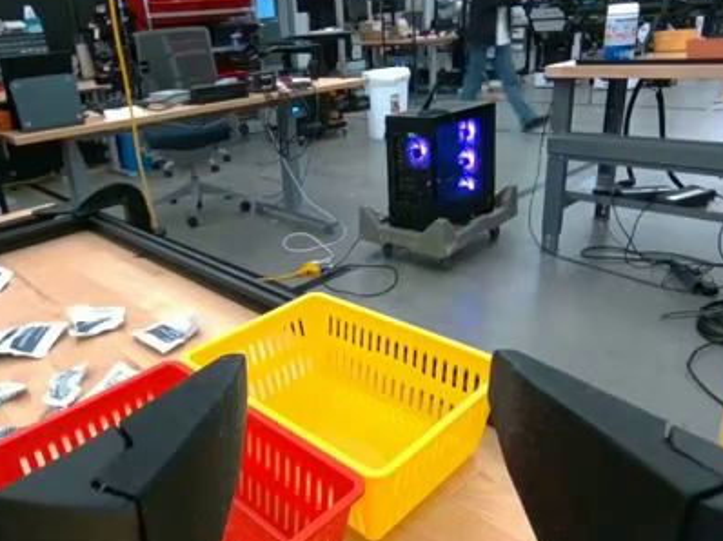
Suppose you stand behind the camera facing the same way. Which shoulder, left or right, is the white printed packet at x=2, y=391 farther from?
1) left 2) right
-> 2)
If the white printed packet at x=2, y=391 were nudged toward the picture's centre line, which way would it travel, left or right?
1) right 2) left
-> 1)
